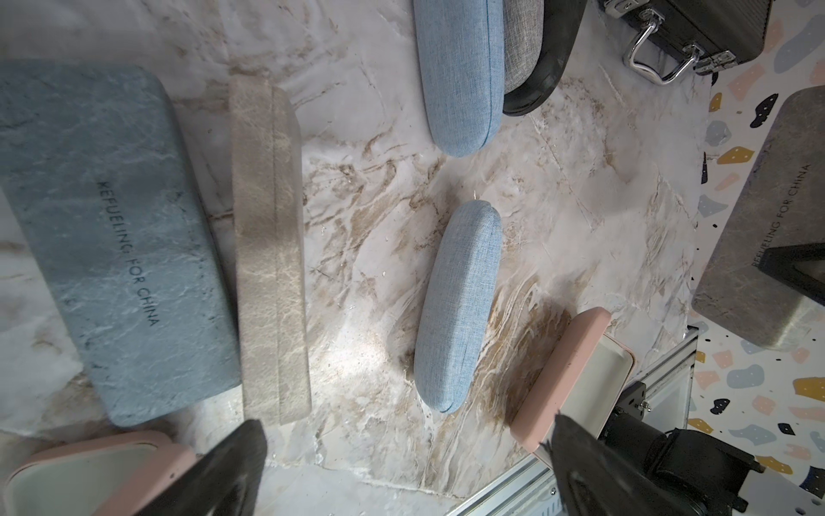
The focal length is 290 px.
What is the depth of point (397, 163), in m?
0.230
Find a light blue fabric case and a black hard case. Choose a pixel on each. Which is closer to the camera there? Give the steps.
Light blue fabric case: pixel (457, 303), depth ~ 21.2 cm
Black hard case: pixel (696, 27), depth ~ 31.9 cm
Comparison: 21.2 < 31.9
Closer to the camera: light blue fabric case
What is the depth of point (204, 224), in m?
0.154
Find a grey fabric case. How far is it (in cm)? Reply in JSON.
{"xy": [522, 40], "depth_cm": 19.4}
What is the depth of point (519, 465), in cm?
36.3
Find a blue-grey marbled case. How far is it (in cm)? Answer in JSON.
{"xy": [120, 250], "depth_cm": 13.7}
